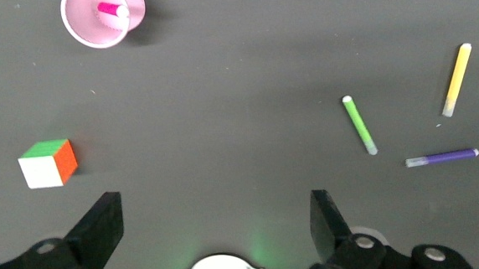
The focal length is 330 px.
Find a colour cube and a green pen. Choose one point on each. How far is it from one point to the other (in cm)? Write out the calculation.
Colour cube: at (48, 163), depth ~ 55.7 cm
Green pen: at (358, 126), depth ~ 58.3 cm
Difference across the image ~ 54.8 cm
Depth difference = 58.3 - 55.7 = 2.6 cm
Distance = sqrt(difference across the image**2 + depth difference**2) = sqrt(54.8**2 + 2.6**2) = 54.9 cm
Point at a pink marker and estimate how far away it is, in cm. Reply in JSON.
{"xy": [113, 11], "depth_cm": 44.6}
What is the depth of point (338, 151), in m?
0.616
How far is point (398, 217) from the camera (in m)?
0.675
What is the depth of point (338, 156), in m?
0.620
